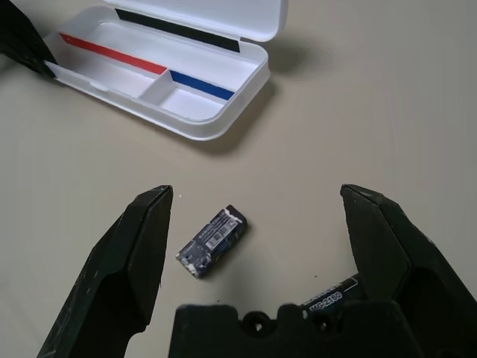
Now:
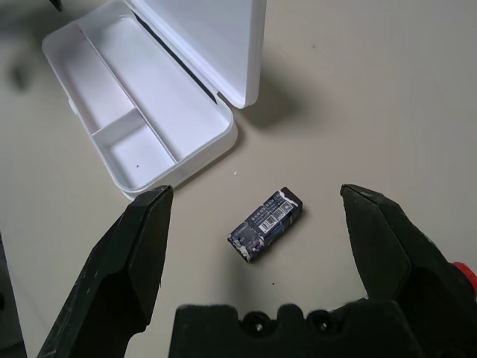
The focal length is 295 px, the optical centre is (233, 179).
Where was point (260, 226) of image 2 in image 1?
[207, 243]
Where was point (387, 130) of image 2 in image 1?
[321, 148]
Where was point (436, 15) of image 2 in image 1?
[359, 45]
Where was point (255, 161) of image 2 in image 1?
[202, 180]
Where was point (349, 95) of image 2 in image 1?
[287, 116]
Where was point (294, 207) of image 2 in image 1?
[238, 224]
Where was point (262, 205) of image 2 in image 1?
[209, 223]
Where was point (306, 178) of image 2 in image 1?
[250, 195]
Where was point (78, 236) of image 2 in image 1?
[21, 264]
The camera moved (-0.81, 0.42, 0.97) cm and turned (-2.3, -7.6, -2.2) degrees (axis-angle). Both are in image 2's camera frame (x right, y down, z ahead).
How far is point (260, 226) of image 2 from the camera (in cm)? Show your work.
In image 1: (207, 243)
Lens distortion: small
With the camera's turn undone = (207, 243) rotated by (2.3, 7.6, 2.2) degrees = (244, 230)
Shift in x = 244 − 260 = -16 px
Pixels from centre = 244 − 233 = 11 px
Depth = (focal length × move right − pixels from centre × move ahead) / shift = (295 × (-0.81) − 11 × 0.97) / (-16) = (-238.95 − 10.67) / (-16) = -249.62 / (-16) = 15.6 cm
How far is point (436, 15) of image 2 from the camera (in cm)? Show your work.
In image 1: (359, 45)
Lens distortion: small
With the camera's turn undone = (359, 45) rotated by (2.3, 7.6, 2.2) degrees = (417, 26)
Shift in x = 417 − 436 = -19 px
Pixels from centre = 417 − 233 = 184 px
Depth = (focal length × move right − pixels from centre × move ahead) / shift = (295 × (-0.81) − 184 × 0.97) / (-19) = (-238.95 − 178.48) / (-19) = -417.43 / (-19) = 22.0 cm
